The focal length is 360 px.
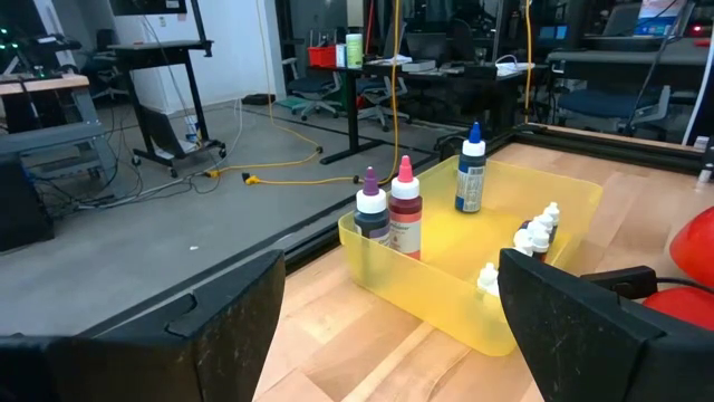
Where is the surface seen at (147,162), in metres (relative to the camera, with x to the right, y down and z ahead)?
(-1.937, -0.385, 3.272)

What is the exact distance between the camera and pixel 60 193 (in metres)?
2.660

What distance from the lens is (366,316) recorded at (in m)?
0.335

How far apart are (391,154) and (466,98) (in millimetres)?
844

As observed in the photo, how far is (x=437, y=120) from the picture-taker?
3641mm

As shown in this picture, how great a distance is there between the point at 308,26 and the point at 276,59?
68.8 centimetres

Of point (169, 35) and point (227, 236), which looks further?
point (169, 35)

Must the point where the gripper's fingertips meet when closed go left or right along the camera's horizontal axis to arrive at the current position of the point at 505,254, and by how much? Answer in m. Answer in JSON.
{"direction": "right", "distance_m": 0.031}

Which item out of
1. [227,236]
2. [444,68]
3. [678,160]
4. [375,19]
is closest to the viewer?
[678,160]

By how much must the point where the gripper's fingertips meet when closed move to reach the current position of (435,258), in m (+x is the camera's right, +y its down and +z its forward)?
(0.075, 0.042, 0.299)

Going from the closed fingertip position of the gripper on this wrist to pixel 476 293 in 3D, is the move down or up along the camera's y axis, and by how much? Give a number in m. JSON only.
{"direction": "down", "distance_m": 0.047}

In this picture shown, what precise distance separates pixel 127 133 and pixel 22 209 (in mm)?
1991

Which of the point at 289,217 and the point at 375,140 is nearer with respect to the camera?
the point at 289,217

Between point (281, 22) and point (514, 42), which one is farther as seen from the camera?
point (281, 22)

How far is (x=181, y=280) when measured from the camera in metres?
1.761

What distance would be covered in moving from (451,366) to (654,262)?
277 mm

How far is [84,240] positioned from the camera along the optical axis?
210.9cm

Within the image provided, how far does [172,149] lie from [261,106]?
206.2 cm

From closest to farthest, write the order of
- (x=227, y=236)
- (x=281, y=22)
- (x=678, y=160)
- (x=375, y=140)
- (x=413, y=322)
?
(x=413, y=322) → (x=678, y=160) → (x=227, y=236) → (x=375, y=140) → (x=281, y=22)

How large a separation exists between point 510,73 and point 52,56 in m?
3.178

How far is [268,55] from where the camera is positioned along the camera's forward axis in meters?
4.463

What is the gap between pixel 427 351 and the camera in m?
0.297

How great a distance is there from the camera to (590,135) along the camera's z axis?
743 mm

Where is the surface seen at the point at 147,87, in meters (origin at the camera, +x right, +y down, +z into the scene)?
(-2.205, -1.215, 3.719)

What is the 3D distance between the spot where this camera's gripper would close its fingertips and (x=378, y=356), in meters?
0.213

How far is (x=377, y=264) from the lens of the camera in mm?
335

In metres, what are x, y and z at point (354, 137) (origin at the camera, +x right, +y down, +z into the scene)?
(-0.054, -0.605, 3.284)
